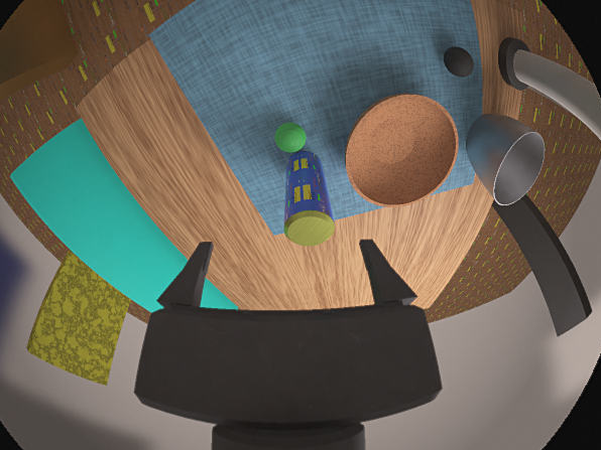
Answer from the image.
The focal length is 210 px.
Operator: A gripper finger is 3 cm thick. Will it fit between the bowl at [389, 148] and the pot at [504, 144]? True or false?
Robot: true
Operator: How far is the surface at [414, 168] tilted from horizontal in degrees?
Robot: approximately 36°
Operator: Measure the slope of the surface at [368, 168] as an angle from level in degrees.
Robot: approximately 35°
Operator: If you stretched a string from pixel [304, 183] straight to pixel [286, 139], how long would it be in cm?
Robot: approximately 6 cm
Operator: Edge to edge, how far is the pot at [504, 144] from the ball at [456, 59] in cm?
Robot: approximately 8 cm
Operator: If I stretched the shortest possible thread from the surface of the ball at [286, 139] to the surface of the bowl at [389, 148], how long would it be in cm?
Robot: approximately 5 cm
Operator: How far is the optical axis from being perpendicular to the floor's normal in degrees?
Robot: approximately 44°
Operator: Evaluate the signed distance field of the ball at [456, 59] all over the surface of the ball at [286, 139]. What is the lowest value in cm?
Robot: approximately 22 cm
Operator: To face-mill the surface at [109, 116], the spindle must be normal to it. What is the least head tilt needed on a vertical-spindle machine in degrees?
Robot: approximately 0°
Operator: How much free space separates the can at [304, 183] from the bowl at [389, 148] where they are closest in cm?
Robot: approximately 3 cm
